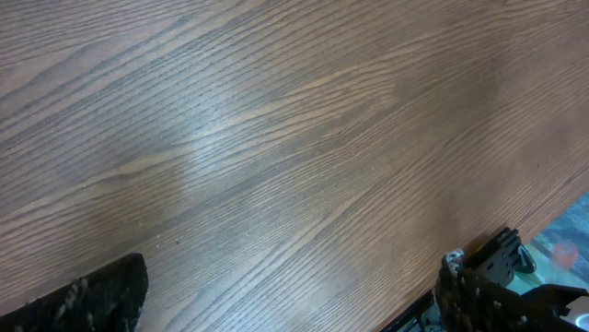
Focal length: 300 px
Operator: Can you tell how far the spot at 227,137 is from the camera? A rough figure will do.
Robot: about 35 cm
Operator: Straight-line distance, the spot at 513,241 to the spot at 352,97? A rough figure will do.
Robot: about 39 cm
Operator: What's the camera depth reading for the spot at 334,25? A rough figure will do.
Robot: about 39 cm
Operator: Camera-to-spot at 365,213 range? A rough figure will do.
Robot: about 42 cm
